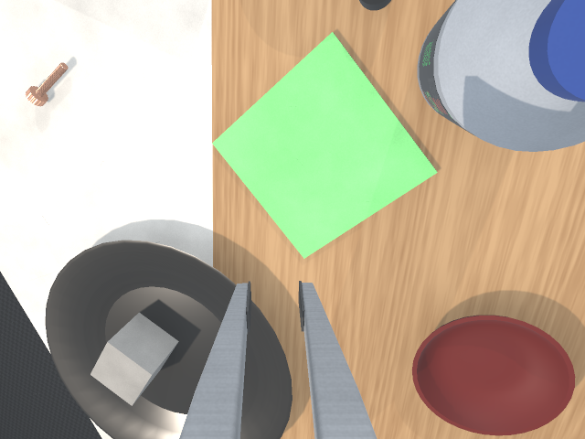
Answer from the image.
I'm checking: the bottle @ (526, 52) further than 0.09 metres from the camera? Answer yes or no.
Answer:
Yes.
i need the depth for the tile @ (323, 149)
(Unit: m)
Answer:
0.255 metres.
Compute the depth of the bolt @ (41, 91) in camera coordinates. (Unit: m)
Answer:
0.281 metres.
Estimate the distance from the camera to the bowl @ (493, 375). (Unit: m)
Answer:
0.280 metres.
whats closer to the camera the plate @ (176, 309) or point (186, 81)
Answer:
Point (186, 81).
Nearer to camera: point (129, 429), or point (165, 149)?
Answer:
Point (165, 149).
